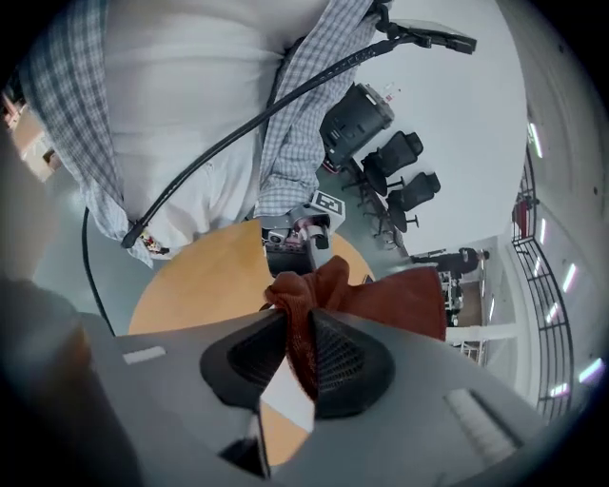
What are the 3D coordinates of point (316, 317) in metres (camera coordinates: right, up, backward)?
(0.010, -0.057, -0.097)

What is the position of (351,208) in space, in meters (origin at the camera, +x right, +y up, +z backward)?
(0.679, 0.433, -1.921)

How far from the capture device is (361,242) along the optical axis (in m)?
1.891

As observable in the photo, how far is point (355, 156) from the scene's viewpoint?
1959 millimetres

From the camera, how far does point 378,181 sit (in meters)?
1.703

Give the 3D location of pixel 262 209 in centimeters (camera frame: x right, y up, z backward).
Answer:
(-6.8, 5.0, -23.3)

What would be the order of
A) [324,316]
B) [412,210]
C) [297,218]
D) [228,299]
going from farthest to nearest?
[412,210], [228,299], [297,218], [324,316]

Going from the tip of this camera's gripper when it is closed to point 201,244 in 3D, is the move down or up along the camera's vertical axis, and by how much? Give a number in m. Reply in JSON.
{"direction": "up", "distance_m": 0.040}

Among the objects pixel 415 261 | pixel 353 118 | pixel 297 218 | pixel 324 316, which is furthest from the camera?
pixel 415 261

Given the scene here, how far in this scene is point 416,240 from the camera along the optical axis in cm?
228.5

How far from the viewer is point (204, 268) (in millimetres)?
299

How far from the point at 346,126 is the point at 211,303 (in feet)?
6.171

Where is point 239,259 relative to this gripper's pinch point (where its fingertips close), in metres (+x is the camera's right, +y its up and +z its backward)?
(-0.158, 0.002, -0.247)

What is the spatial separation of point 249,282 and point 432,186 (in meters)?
2.449

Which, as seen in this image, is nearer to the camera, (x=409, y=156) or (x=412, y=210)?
(x=409, y=156)

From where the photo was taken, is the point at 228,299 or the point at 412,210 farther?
the point at 412,210

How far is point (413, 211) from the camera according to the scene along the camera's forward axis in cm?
199.1

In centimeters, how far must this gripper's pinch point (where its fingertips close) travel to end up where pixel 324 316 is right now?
2.6

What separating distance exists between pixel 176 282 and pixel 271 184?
302 millimetres

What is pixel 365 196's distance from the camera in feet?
7.142

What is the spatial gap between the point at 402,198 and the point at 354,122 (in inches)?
43.62

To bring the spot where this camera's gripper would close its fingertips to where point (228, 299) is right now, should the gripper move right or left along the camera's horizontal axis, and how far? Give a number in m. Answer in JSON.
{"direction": "left", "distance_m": 0.174}

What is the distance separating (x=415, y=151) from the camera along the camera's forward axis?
1415mm

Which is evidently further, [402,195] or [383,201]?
[383,201]

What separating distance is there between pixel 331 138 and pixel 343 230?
3.721ft

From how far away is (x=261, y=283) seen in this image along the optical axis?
1.209 feet

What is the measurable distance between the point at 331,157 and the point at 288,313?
76.43 inches
